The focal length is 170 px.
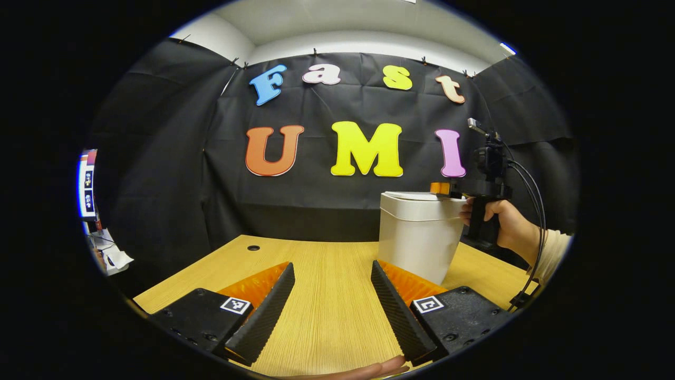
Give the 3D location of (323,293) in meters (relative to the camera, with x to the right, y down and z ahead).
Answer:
(-0.031, 0.274, 0.345)

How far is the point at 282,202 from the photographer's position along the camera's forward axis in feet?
2.344

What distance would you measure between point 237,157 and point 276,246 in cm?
50.6

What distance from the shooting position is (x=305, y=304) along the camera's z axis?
295mm

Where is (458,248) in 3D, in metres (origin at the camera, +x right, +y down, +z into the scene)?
(0.543, 0.272, 0.570)

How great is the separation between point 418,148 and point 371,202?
382 mm

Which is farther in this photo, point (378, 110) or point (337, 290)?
point (378, 110)

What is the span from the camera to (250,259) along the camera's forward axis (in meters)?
0.488

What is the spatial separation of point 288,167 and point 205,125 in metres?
0.562

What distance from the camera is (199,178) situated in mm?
637

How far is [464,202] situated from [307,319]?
1.411 ft

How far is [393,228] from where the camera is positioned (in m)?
0.347

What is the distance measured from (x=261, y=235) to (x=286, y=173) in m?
0.349

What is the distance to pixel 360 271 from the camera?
1.530 ft

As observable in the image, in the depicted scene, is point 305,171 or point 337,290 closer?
point 337,290

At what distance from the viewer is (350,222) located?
72.4 cm

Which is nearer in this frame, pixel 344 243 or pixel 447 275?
pixel 447 275

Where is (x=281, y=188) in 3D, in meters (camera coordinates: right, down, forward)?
(-0.243, -0.031, 0.715)

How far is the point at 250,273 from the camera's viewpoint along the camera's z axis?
39.7 cm

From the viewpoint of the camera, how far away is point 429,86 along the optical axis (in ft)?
2.264

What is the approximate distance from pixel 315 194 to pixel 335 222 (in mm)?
163
